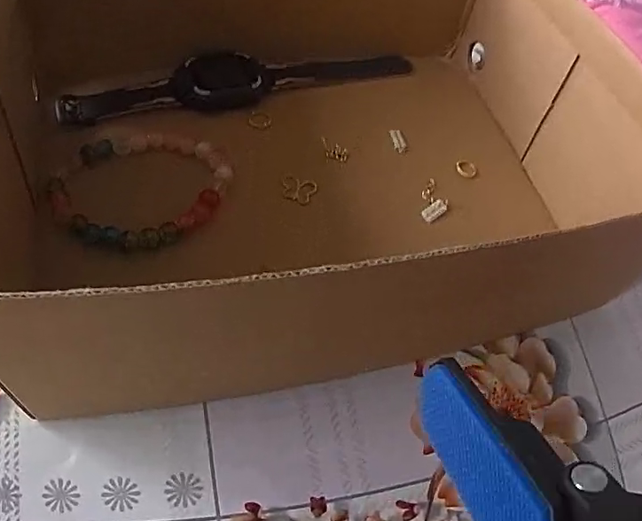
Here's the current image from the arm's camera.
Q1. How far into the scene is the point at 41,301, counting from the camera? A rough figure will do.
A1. That's 11 centimeters.

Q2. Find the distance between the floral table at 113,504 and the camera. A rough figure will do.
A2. The depth is 19 centimeters.

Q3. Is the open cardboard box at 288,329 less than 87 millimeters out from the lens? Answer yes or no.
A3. no

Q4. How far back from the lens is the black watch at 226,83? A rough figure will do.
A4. It's 30 centimeters away.

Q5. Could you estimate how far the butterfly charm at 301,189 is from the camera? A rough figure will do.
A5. Close to 29 centimeters.

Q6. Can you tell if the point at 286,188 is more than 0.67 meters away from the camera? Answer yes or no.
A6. no

